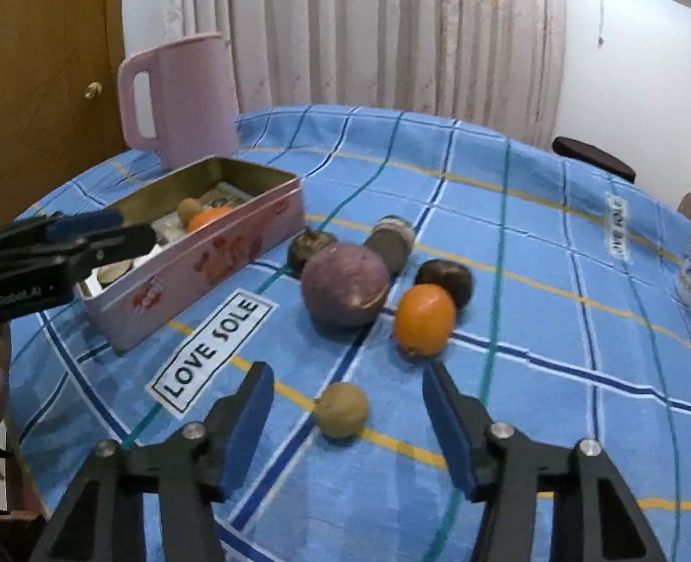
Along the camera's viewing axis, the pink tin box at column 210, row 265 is 8.4 inches out.
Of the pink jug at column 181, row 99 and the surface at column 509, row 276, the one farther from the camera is the pink jug at column 181, row 99.
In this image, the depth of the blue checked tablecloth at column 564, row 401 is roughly 5.6 inches.
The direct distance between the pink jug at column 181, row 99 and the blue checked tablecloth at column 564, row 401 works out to 21.7 inches.
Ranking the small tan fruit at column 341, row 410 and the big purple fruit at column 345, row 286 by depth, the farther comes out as the big purple fruit.
